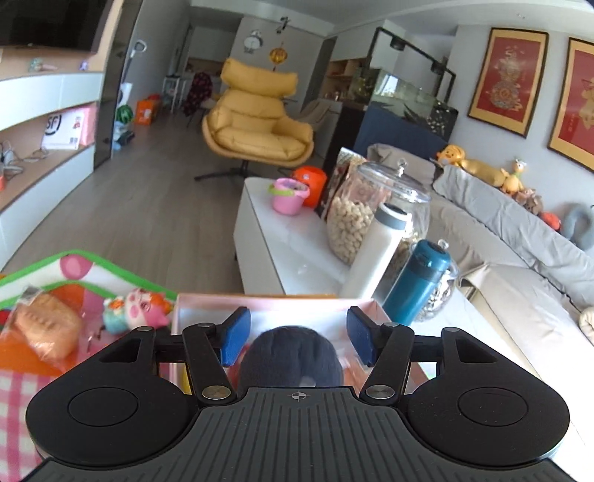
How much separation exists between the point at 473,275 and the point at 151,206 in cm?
174.4

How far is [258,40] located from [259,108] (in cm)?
352.8

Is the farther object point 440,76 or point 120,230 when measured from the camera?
point 440,76

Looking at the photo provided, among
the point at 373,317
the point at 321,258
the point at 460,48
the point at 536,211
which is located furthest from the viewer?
the point at 460,48

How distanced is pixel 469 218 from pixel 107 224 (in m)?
2.10

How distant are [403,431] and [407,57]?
382.1 centimetres

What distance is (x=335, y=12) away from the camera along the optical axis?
10.995 ft

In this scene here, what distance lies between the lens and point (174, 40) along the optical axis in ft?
11.71

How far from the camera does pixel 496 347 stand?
21.76 inches

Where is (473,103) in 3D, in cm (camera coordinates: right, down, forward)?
(159.8, -129.0, 192.6)

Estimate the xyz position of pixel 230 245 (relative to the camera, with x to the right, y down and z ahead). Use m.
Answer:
(-0.338, 0.004, 1.372)

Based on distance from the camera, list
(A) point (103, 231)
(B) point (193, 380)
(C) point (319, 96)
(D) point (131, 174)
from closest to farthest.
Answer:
(B) point (193, 380), (A) point (103, 231), (D) point (131, 174), (C) point (319, 96)

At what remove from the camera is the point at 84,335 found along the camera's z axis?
195 millimetres

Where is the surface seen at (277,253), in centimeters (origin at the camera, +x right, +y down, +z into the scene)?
(-5.0, 2.2, 66.9)

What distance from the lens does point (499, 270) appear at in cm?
106.1

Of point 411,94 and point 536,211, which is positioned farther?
point 411,94

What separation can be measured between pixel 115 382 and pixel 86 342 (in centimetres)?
20.8

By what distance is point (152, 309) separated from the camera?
0.22m

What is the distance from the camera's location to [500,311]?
0.96 m

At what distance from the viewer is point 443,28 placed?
7.108 feet

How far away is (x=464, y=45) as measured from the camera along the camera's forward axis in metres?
1.90

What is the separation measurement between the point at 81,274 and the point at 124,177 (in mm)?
1816
